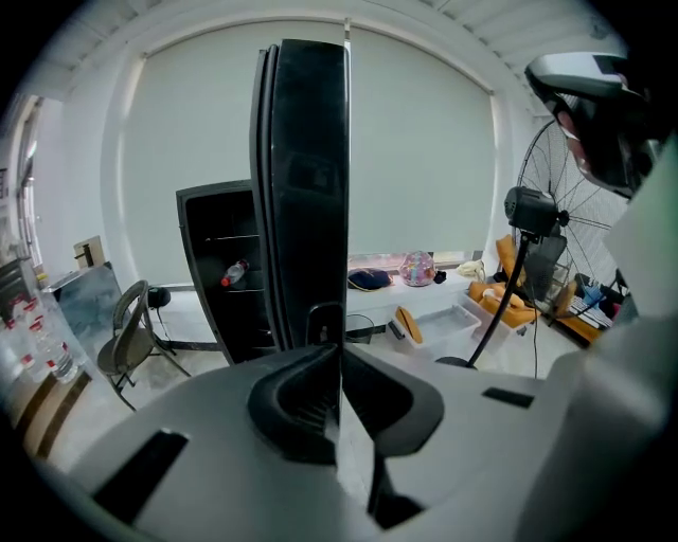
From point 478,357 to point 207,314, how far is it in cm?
125.1

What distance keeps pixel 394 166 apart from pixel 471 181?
2.938ft

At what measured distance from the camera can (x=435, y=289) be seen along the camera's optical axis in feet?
3.82

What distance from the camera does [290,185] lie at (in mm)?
83

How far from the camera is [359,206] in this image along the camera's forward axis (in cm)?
102.7

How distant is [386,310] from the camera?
1103mm

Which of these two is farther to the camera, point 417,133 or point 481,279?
point 481,279

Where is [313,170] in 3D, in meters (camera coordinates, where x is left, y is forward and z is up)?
(0.015, 0.081, 0.055)

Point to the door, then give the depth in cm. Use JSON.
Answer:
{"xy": [308, 191], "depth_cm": 8.5}

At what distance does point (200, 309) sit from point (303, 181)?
1.19 metres

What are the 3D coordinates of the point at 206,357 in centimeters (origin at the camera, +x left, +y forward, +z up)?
(95.6, 85.6, -63.3)

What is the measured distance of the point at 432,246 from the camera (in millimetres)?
1286

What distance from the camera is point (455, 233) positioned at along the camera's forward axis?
130.1cm

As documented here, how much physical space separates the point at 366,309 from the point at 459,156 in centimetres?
153.8

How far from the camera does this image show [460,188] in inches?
45.22

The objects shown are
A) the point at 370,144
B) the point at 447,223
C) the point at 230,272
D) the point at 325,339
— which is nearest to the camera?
the point at 325,339

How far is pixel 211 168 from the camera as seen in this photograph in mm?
716
